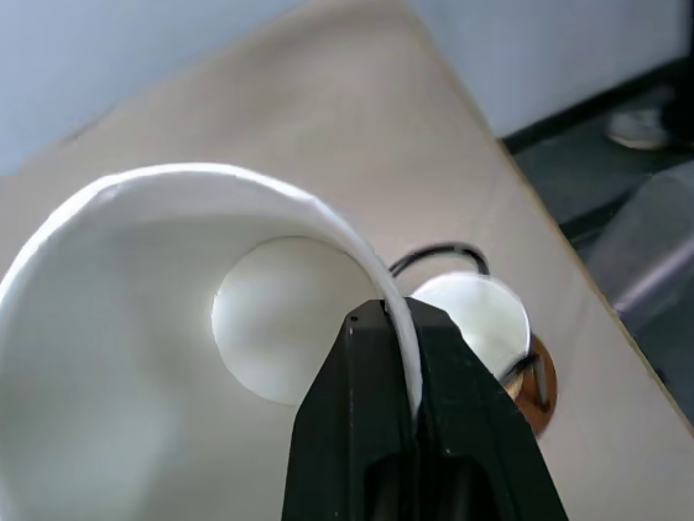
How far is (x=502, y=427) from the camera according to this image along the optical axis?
0.203ft

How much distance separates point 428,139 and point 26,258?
1.394 ft

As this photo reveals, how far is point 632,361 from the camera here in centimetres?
32.2

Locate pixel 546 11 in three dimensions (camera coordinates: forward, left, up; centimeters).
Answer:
(90.0, -36.1, 45.2)

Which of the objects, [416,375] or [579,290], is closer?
[416,375]

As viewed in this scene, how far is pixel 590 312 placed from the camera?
13.54 inches

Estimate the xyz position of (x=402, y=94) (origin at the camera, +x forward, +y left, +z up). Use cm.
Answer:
(49.6, -5.6, 16.6)

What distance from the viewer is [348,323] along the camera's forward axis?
0.07m

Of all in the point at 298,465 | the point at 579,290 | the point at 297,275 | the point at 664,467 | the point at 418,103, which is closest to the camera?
the point at 298,465

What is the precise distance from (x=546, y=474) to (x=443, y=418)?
1.4 cm

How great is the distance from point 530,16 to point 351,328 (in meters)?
1.00

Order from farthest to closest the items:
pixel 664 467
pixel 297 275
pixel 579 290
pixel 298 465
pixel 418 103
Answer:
pixel 418 103
pixel 579 290
pixel 664 467
pixel 297 275
pixel 298 465

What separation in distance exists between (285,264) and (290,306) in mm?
12

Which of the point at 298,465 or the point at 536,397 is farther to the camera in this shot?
the point at 536,397

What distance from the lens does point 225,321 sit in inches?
5.44

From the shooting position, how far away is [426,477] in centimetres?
6.2

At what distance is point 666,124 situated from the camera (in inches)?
42.12

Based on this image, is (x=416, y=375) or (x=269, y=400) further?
(x=269, y=400)

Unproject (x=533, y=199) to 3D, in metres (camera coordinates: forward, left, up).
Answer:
(0.396, -0.150, 0.049)

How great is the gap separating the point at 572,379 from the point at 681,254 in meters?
0.23

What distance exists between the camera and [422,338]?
72 mm

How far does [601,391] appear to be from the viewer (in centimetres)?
32.0

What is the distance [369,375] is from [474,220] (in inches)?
14.13
